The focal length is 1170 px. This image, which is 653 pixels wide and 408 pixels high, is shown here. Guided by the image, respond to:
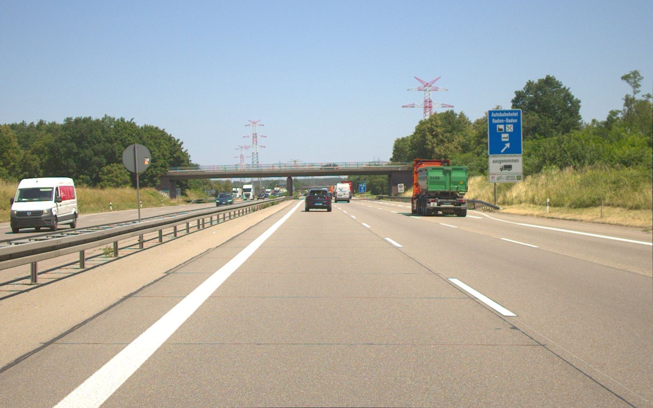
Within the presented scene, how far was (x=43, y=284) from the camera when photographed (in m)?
19.1

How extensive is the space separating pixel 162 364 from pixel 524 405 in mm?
3353

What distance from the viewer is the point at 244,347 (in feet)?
36.8

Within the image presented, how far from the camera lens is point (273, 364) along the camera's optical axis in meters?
10.2

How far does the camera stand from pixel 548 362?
10.4 meters

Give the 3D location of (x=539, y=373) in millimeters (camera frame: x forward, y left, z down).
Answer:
(9746, -1800, 1445)

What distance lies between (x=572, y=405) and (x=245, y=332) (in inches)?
192

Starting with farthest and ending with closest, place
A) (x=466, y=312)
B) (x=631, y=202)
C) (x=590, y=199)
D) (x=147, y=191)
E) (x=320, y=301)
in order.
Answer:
1. (x=590, y=199)
2. (x=631, y=202)
3. (x=147, y=191)
4. (x=320, y=301)
5. (x=466, y=312)

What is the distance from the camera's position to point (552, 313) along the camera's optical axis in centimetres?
1454

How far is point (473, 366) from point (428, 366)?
1.30 feet

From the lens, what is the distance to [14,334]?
1222cm

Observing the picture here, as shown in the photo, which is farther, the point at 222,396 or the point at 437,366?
the point at 437,366

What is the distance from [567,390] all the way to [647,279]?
465 inches

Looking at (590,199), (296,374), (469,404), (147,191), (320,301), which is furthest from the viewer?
(590,199)

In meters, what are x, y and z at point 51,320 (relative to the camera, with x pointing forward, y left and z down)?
(13.53, 3.17, 1.39)

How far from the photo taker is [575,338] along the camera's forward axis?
12.3m

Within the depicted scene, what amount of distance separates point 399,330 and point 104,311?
3974mm

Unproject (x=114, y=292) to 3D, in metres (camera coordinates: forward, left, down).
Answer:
(17.27, 3.11, 1.36)

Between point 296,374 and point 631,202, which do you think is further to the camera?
point 631,202

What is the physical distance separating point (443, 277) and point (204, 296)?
541 centimetres

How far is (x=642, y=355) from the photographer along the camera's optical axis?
10959 millimetres

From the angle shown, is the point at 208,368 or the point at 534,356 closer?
the point at 208,368

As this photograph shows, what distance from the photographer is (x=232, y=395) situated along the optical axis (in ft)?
28.2
